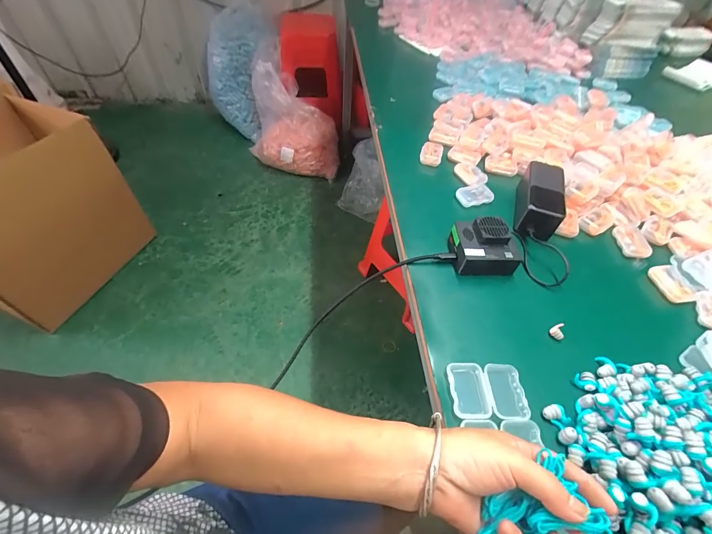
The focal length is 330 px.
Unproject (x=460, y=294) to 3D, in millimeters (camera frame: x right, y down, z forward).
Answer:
(135, 36, 428)

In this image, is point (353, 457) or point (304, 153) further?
point (304, 153)

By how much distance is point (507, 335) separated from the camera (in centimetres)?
39.4

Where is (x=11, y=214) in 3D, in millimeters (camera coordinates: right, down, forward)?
(-1364, -209, 1316)

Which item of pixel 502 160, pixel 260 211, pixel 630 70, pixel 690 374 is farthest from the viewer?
pixel 260 211

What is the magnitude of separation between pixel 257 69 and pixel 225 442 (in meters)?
1.917

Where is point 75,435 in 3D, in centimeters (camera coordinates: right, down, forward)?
(-16.1, 9.7, 19.0)

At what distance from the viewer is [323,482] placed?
9.76 inches

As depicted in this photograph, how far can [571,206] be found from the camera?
0.524 m

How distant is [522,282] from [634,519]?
0.830 ft

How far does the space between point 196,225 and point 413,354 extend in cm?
108.3

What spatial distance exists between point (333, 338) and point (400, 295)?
29.4 centimetres

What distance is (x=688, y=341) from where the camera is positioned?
0.401m

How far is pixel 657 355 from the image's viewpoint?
390 millimetres

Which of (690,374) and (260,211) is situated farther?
(260,211)

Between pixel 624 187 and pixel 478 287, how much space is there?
0.340 metres

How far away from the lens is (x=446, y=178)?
573mm

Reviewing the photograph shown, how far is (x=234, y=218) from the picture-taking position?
1.572 metres

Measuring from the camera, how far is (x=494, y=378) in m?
0.358

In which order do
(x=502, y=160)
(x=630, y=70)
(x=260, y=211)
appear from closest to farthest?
1. (x=502, y=160)
2. (x=630, y=70)
3. (x=260, y=211)

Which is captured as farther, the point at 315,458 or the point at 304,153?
the point at 304,153

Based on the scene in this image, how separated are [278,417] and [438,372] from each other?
0.176 m

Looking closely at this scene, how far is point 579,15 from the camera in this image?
0.905 metres
